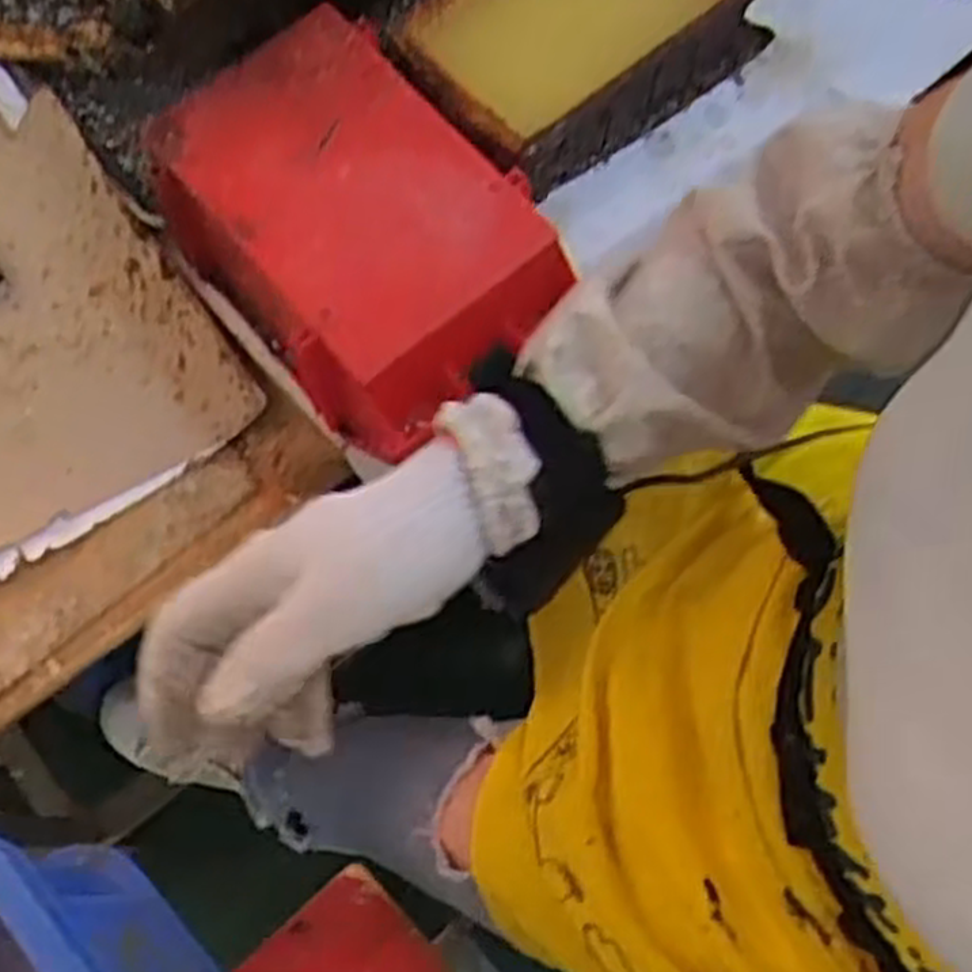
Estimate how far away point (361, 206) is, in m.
0.571
